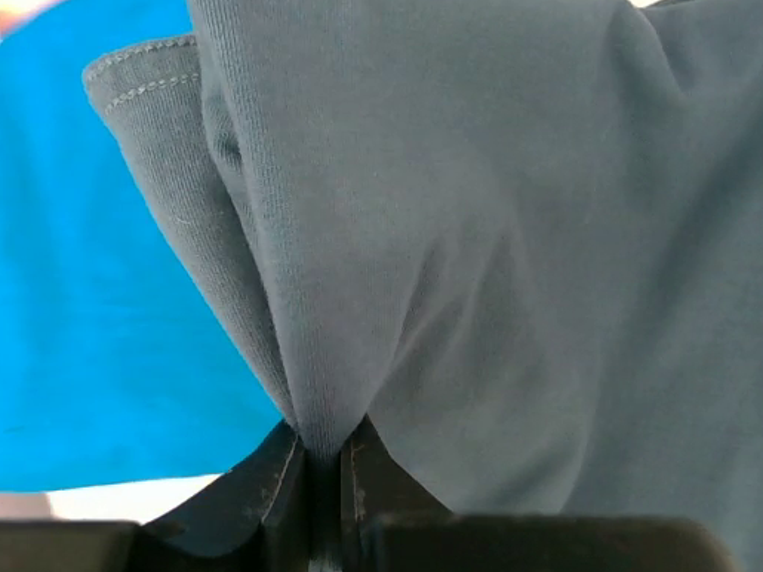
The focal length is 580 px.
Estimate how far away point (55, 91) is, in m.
0.218
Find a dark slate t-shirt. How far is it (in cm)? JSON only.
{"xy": [514, 224], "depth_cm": 17.4}
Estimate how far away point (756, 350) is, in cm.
19.2
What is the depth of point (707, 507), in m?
0.207
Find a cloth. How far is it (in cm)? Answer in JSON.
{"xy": [86, 368], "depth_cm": 23.9}
